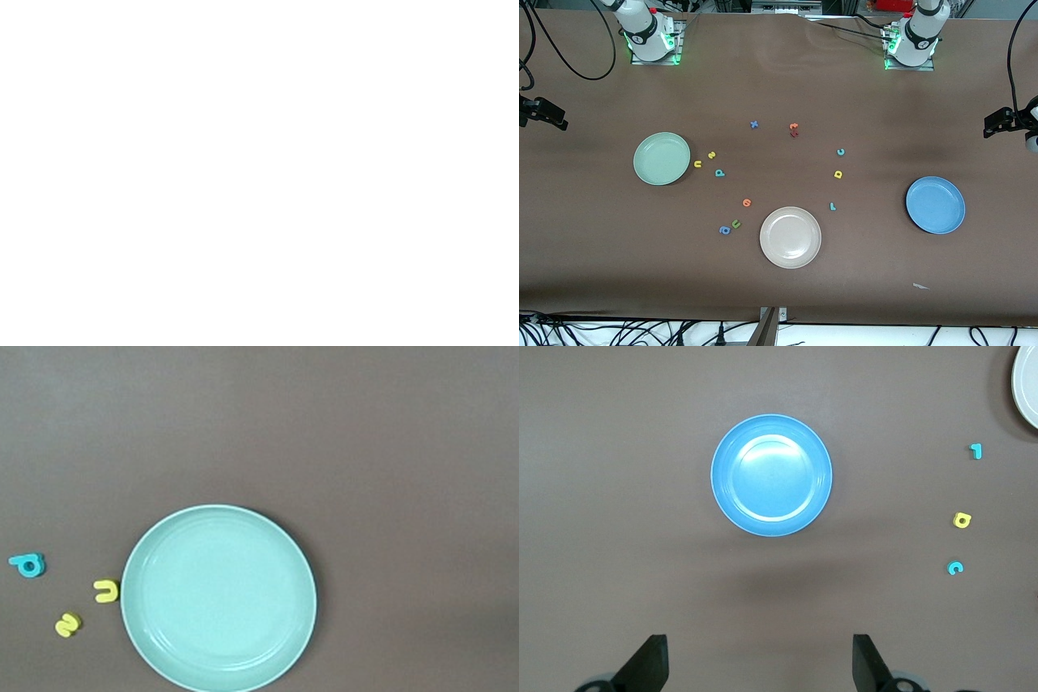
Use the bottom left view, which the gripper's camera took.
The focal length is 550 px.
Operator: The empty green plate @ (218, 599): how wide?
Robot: 19.9cm
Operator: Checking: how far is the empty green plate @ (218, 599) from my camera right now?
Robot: 57.3cm
